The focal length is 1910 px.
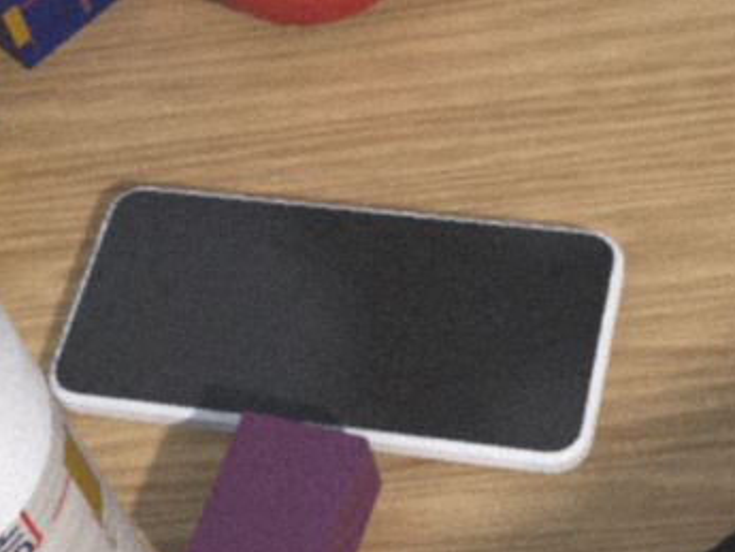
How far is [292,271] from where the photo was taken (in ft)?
1.641

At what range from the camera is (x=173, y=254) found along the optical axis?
1.671 feet

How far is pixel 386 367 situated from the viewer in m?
0.479

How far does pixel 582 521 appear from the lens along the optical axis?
456 millimetres
